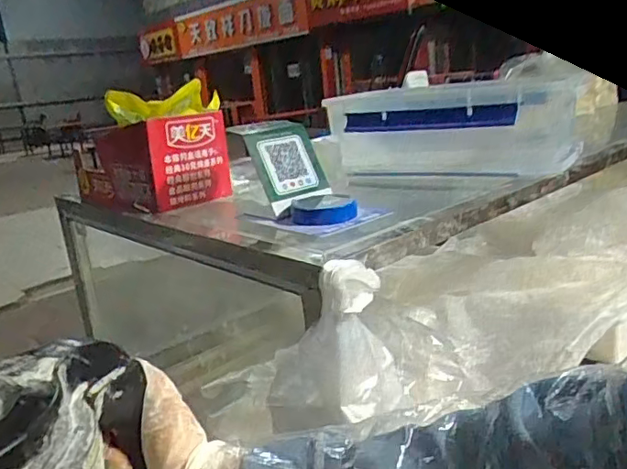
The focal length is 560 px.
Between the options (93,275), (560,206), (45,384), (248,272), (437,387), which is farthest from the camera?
(560,206)

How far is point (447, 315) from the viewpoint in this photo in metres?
1.150

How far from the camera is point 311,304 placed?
52.3 cm

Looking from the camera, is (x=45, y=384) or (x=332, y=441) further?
(x=332, y=441)

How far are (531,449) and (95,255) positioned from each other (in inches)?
38.38

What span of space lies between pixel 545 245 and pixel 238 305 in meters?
0.724

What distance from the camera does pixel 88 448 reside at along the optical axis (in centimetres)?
28.8

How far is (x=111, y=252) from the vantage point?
1080mm

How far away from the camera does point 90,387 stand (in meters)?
0.352

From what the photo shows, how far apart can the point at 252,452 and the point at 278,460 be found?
19 mm

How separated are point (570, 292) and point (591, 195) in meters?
0.303

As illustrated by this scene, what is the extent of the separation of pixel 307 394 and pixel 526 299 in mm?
755

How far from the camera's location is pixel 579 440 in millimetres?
281

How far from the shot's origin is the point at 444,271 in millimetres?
1214

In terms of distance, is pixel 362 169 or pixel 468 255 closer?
pixel 362 169

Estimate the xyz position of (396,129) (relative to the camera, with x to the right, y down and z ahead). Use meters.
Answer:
(0.116, -0.147, 0.783)

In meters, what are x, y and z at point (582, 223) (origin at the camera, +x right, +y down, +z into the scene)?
(0.565, -0.022, 1.173)

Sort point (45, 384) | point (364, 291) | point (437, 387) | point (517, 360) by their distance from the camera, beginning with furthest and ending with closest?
point (517, 360) > point (437, 387) > point (364, 291) > point (45, 384)

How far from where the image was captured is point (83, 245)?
1078 mm

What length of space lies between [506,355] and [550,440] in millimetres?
809

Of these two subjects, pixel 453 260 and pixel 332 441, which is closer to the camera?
pixel 332 441

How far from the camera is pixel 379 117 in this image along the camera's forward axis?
79.5cm

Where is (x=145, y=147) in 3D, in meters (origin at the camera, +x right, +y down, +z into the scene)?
(-0.232, -0.121, 0.769)
